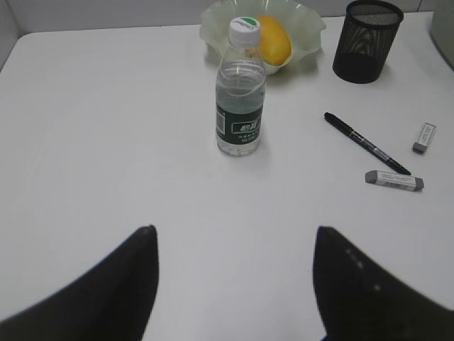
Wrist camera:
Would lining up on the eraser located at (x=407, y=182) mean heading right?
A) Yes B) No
A)

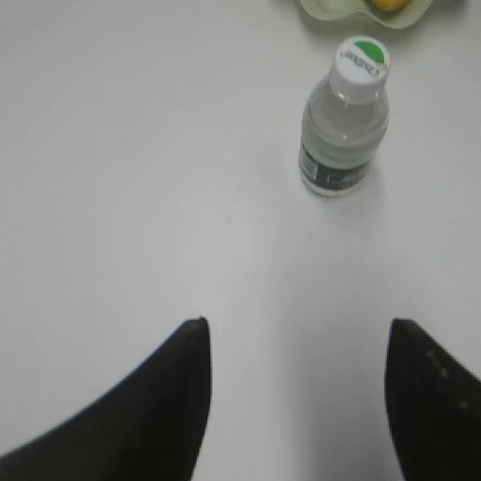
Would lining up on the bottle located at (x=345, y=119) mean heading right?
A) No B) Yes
B)

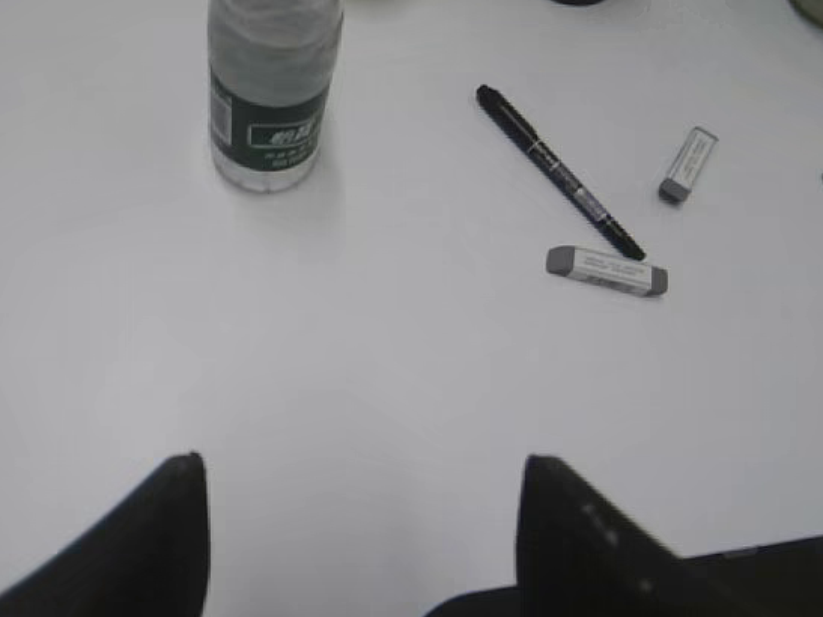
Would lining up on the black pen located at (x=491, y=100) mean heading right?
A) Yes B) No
A)

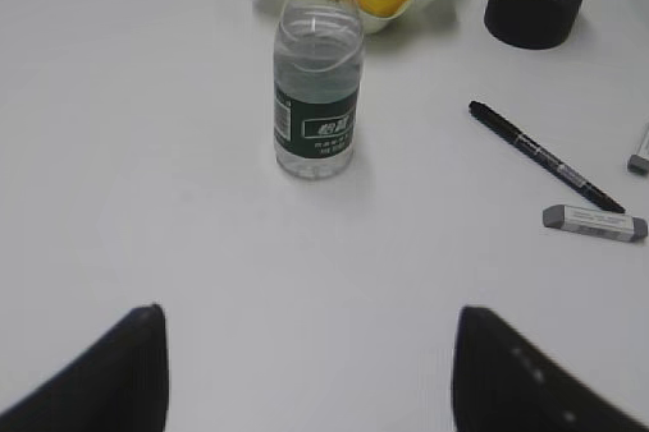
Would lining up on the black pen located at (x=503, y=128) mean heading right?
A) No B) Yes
B)

